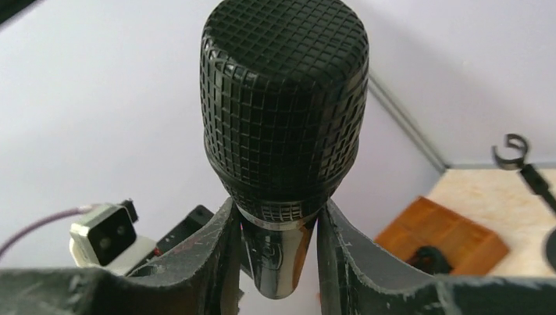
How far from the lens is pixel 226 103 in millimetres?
68

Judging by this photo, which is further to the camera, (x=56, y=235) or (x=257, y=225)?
(x=56, y=235)

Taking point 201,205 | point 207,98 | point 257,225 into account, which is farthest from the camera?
point 201,205

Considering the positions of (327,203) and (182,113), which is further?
(182,113)

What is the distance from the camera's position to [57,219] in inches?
27.38

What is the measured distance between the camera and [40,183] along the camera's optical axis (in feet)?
2.268

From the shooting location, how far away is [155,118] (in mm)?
752

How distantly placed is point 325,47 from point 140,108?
0.751 metres

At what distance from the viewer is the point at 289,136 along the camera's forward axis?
7.0 centimetres

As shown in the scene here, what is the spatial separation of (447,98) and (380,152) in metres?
0.220

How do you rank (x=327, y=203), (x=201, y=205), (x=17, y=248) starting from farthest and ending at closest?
(x=17, y=248) > (x=201, y=205) > (x=327, y=203)

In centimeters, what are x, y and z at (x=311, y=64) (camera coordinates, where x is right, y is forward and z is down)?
(0.6, 6.4, -1.8)

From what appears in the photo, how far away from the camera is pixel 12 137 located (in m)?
0.684

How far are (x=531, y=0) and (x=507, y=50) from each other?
0.325ft

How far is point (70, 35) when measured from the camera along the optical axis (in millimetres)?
719

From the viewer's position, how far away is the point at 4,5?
4.664ft

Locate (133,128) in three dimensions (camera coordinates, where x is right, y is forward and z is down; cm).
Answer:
(-31.0, 74.0, -6.2)

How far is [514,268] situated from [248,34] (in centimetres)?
63.6

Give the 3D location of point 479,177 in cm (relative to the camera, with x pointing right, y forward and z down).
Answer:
(47.0, 76.1, 4.5)

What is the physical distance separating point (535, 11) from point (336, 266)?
59.5 cm

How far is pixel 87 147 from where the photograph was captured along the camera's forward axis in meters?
0.716

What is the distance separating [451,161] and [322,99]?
3.125 ft
